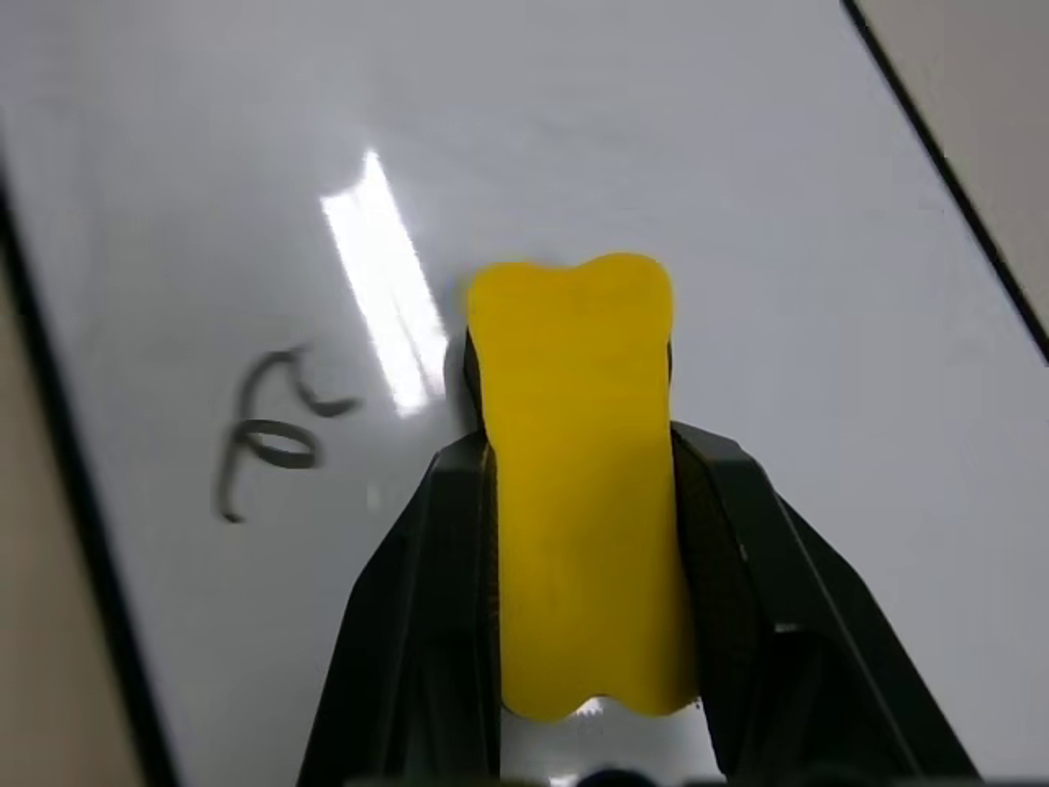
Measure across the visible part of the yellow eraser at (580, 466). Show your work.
True size ≈ 6.1 cm
Opposite edges: (568, 268), (594, 695)
Apparent size = √((594 - 568)² + (695 - 268)²) = 428 px
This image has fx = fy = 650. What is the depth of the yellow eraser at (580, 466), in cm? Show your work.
Distance = focal length · true size / apparent size = 650 · 6.1 / 428 = 9.3 cm
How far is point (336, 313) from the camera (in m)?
0.11
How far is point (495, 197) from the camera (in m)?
0.12
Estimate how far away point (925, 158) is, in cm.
14.8
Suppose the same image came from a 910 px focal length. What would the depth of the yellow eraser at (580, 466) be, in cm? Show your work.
Distance = focal length · true size / apparent size = 910 · 6.1 / 428 = 13.0 cm
